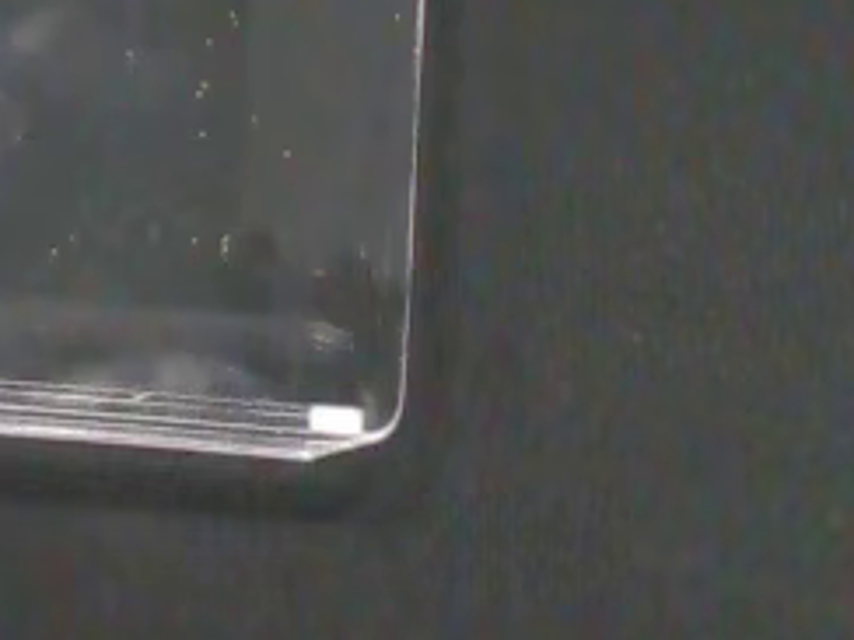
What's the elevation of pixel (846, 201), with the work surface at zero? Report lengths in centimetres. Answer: approximately 0 centimeters
